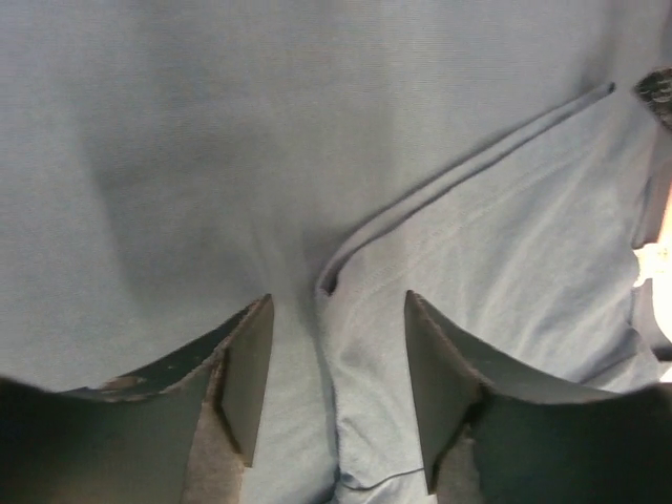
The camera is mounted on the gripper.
> What's the difference between how far pixel x=454, y=258 is and how far pixel x=456, y=438 is from the camera? I need it in inches. Answer in a sentence.
From the camera, pixel x=454, y=258 is more distant than pixel x=456, y=438 by 4.5 in.
> Pixel x=564, y=190 is how far from the camera? I need it in inches. Answer in a sentence.
The depth of pixel x=564, y=190 is 8.8 in.
> Estimate the true distance between pixel x=456, y=438 and pixel x=268, y=203. I need it in inches. Answer in a sentence.
The actual distance between pixel x=456, y=438 and pixel x=268, y=203 is close to 3.9 in.
> Find which of pixel x=118, y=150 and pixel x=268, y=203 lies farther from the camera. Answer in a sentence.
Given pixel x=118, y=150 and pixel x=268, y=203, the farther one from the lens is pixel x=268, y=203.
> Note to self: check how much farther pixel x=615, y=236 is from the camera than pixel x=112, y=223. I need it in inches. Answer in a sentence.
Measured from the camera, pixel x=615, y=236 sits behind pixel x=112, y=223 by 5.1 in.
